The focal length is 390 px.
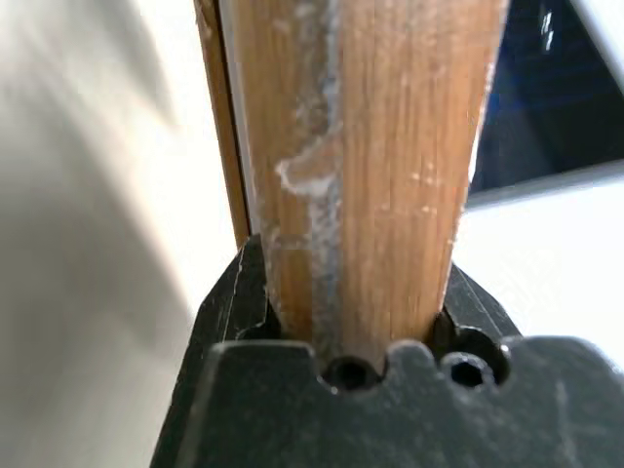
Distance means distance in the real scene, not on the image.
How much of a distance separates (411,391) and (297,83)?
4.7 centimetres

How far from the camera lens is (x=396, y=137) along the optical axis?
58 mm

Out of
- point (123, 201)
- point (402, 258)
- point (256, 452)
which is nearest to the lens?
point (256, 452)

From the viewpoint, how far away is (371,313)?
0.071m

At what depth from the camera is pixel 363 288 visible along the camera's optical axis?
7.0cm

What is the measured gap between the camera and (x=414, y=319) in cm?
7.0

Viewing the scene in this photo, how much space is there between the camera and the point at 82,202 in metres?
0.167

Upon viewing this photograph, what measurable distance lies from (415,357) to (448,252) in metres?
0.021

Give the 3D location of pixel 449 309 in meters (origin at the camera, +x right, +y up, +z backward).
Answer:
(0.027, -0.014, -0.071)

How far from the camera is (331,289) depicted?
0.072 metres

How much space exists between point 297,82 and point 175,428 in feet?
0.193

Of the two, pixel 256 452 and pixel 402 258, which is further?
pixel 402 258

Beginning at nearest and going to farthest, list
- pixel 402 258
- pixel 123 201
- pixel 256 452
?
pixel 256 452, pixel 402 258, pixel 123 201

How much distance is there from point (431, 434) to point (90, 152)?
18.6 centimetres

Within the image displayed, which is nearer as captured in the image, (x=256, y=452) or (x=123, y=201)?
(x=256, y=452)

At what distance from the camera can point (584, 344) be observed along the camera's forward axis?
2.38 inches

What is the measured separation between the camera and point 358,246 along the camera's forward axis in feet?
0.220

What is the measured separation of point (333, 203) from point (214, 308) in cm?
3.2

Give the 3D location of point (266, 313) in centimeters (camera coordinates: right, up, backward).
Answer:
(-0.8, -1.6, -7.5)

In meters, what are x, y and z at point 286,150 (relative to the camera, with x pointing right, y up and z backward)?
(-0.003, 0.013, -0.061)

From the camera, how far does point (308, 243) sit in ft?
0.227
